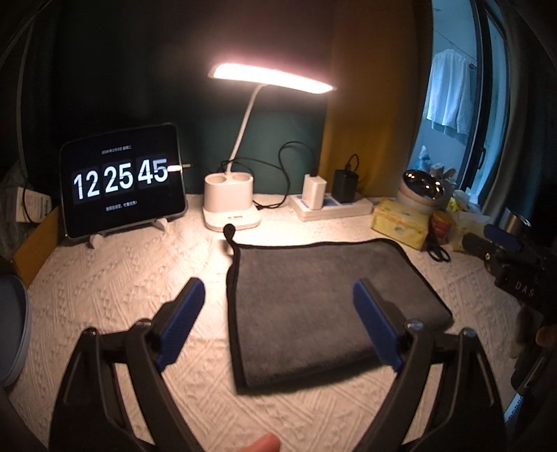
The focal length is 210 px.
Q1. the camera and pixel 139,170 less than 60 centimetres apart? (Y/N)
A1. Y

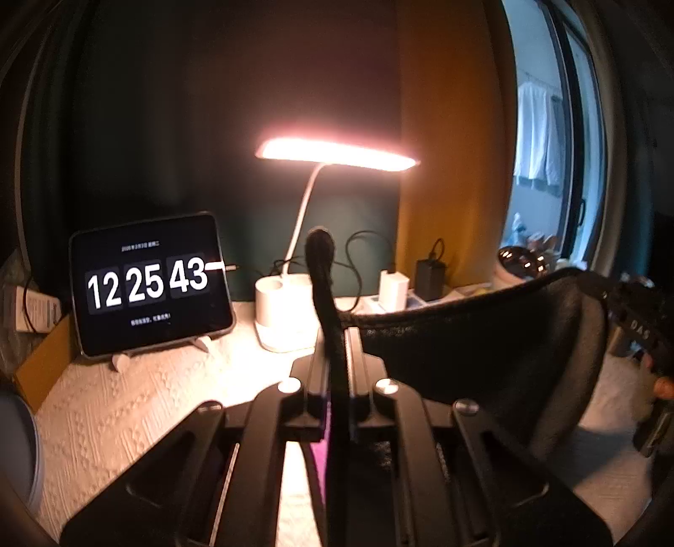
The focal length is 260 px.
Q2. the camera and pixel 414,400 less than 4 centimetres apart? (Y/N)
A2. N

